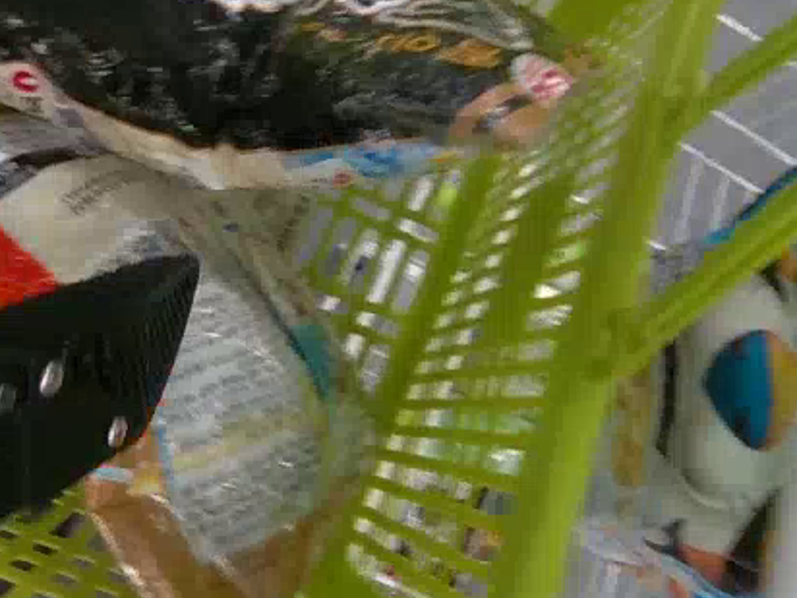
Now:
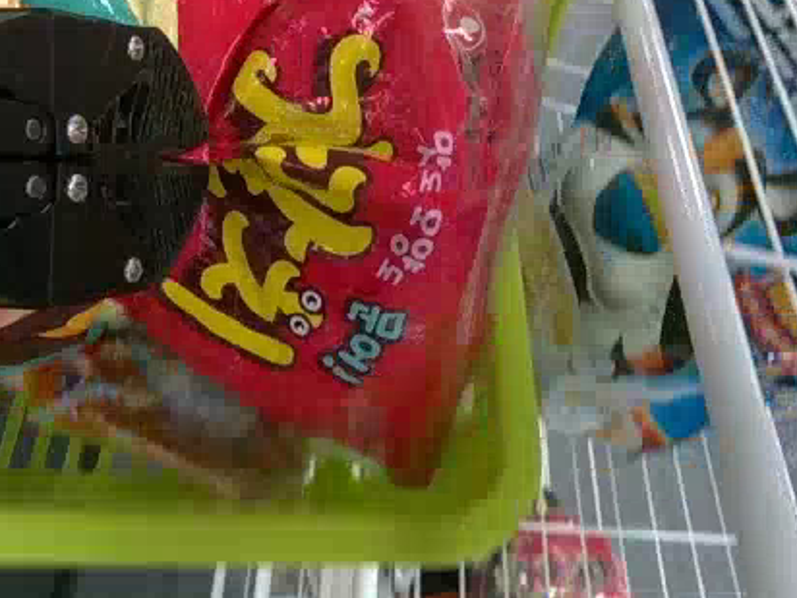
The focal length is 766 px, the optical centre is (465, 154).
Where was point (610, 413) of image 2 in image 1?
[647, 562]
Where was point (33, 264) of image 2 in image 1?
on the gripper
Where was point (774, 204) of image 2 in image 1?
out of view
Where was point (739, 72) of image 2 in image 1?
out of view
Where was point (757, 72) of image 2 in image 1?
out of view
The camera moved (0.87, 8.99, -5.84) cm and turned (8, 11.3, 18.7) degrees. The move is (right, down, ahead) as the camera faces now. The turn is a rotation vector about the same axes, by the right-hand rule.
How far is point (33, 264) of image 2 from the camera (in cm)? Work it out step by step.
Match in image 1: it moves with the camera, so can't triangulate
Estimated depth ≈ 12.1 cm
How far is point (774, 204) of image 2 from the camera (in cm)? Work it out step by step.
Match in image 1: out of view, so can't triangulate
Estimated depth ≈ 36.2 cm
